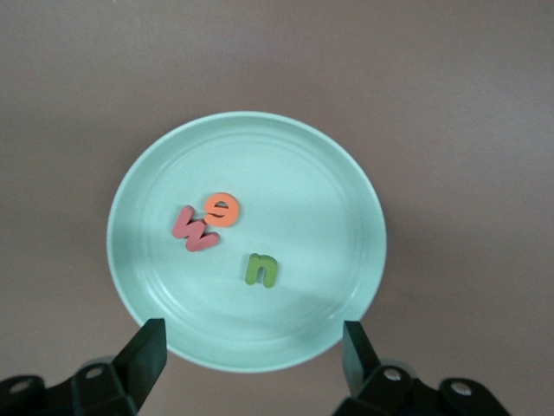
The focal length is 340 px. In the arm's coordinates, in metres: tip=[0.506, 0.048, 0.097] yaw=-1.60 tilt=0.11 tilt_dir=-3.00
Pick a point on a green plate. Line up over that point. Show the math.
Green plate: pixel (310, 216)
Where the gripper would land: (261, 258)
Offset right in the image: about 0.037 m
Offset up in the image: about 0.033 m
Image right, in the arm's axes = (cos(yaw), sin(yaw)) = (cos(-1.60), sin(-1.60)) = (-0.029, -1.000)
Image up, in the arm's axes = (-sin(yaw), cos(yaw)) = (1.000, -0.029)
Move = offset right * image right + offset up * image up = 0.037 * (-0.029, -1.000) + 0.033 * (1.000, -0.029) = (0.032, -0.038) m
New position = tip + move = (0.506, 0.048) + (0.032, -0.038) = (0.538, 0.010) m
Distance to move = sqrt(0.032^2 + (-0.038)^2) = 0.050 m
Lined up to begin with (within 0.02 m)? 0.050 >= 0.02, so no
